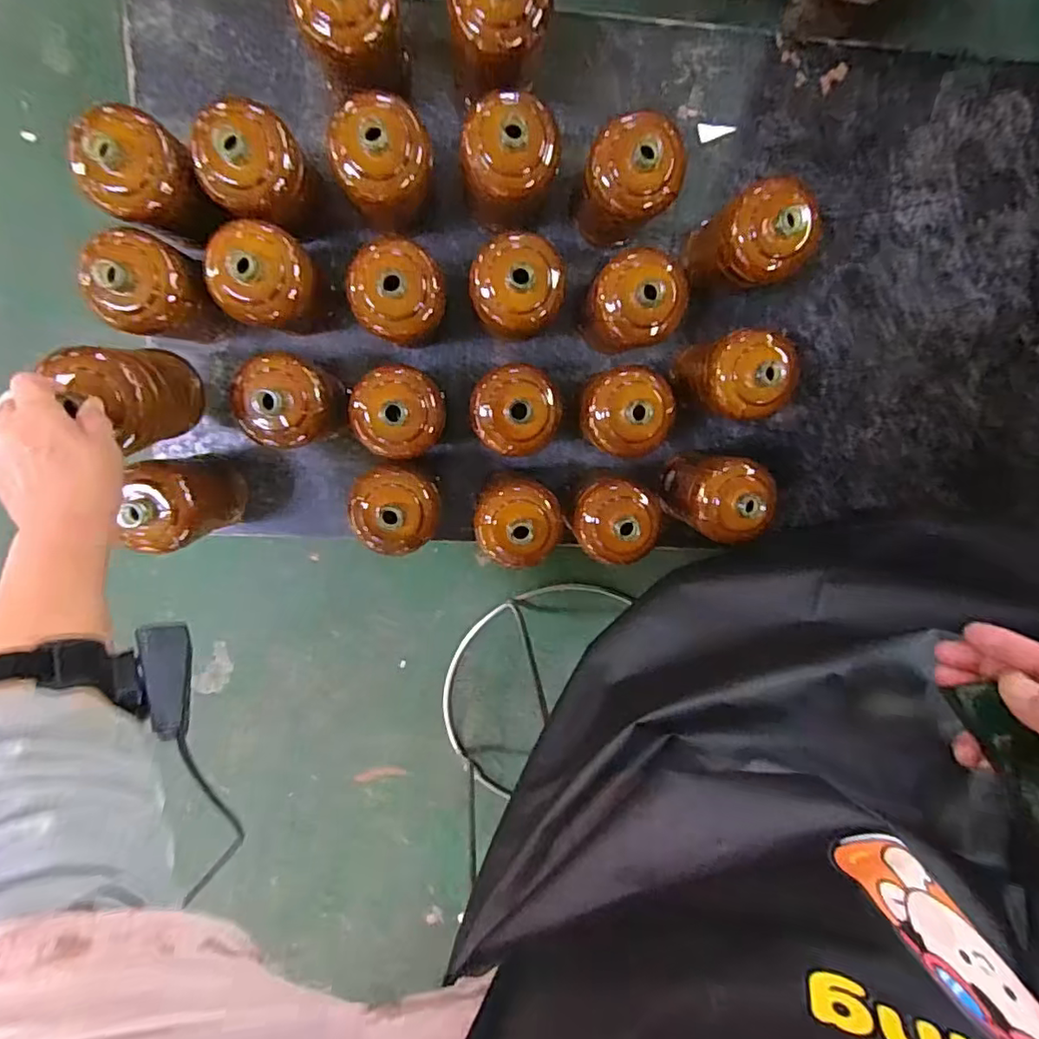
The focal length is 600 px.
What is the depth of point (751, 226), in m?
0.612
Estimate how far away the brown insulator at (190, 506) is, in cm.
64.4
